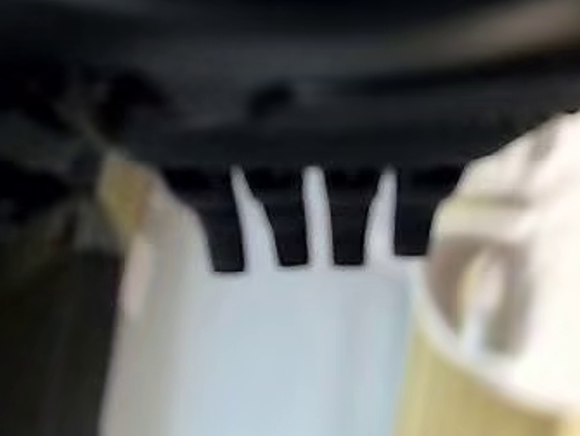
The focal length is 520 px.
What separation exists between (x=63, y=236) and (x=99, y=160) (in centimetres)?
1.5

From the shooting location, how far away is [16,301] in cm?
7.1

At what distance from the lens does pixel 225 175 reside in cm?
11.2

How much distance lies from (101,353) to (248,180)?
4.2 cm

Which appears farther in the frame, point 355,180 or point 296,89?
point 355,180

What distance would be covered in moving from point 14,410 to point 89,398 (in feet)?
0.054

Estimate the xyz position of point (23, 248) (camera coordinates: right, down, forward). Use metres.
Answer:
(-0.033, 0.004, 0.069)

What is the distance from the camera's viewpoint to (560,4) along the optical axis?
49 millimetres

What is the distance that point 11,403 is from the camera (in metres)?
0.076

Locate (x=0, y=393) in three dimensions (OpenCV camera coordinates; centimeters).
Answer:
(-3.9, 2.4, 7.4)

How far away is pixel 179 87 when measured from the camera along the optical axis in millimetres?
61

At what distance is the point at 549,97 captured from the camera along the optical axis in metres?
0.057

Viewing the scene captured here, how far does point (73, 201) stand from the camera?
0.249 feet

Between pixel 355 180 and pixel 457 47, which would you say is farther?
pixel 355 180

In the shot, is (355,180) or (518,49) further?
(355,180)

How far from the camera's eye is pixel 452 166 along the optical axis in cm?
9.8

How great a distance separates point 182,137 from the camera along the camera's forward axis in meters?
0.071

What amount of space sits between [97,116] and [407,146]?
0.127ft

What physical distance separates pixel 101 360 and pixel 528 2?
3.29 inches

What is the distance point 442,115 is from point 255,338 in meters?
0.461

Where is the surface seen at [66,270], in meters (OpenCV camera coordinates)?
(-0.032, 0.008, 0.078)
